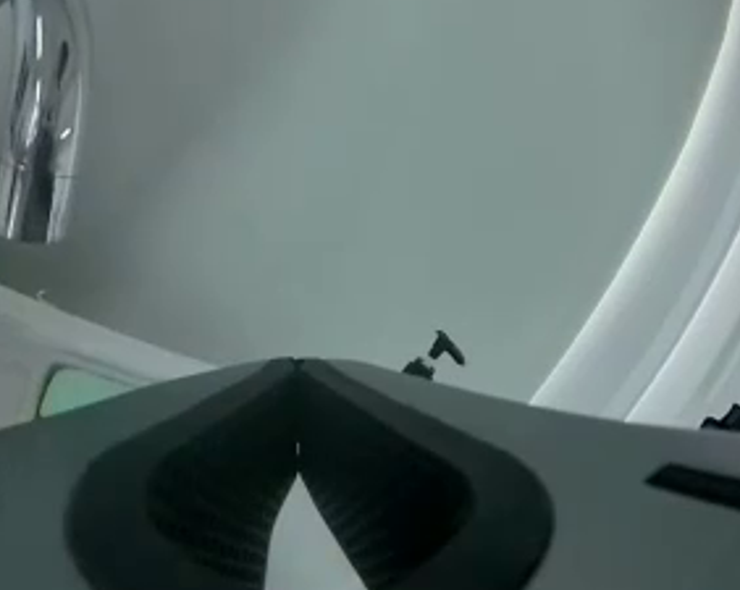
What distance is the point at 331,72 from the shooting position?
43.2 centimetres

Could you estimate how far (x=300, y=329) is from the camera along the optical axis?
632 mm

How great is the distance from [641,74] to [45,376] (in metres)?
1.096

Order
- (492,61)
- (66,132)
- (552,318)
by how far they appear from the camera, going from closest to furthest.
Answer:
(66,132) → (492,61) → (552,318)

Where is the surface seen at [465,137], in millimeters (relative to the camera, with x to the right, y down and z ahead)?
(155, -235, 580)

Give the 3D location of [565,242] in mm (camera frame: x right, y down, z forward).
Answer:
(429, -96, 850)

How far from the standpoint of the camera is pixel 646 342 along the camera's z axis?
39.37 inches

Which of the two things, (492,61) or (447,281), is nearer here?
(492,61)

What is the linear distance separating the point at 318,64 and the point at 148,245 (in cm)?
31.6

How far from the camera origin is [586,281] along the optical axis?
0.985 m

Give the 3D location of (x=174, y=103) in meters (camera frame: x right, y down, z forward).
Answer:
(-0.218, -0.206, 0.370)

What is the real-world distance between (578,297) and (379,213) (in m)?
0.679

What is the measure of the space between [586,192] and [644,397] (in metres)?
0.688

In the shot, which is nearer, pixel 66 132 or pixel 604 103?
pixel 66 132

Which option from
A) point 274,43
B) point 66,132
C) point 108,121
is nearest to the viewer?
point 66,132

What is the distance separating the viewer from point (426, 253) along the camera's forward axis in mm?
667

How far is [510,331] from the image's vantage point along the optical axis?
91.6cm

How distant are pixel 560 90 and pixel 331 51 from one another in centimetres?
44.9

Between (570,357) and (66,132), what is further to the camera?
(570,357)

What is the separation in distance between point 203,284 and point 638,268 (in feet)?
3.587

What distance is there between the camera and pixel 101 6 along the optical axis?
0.275 metres

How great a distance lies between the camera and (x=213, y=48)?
35.5 cm

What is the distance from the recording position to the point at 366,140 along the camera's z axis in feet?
1.657
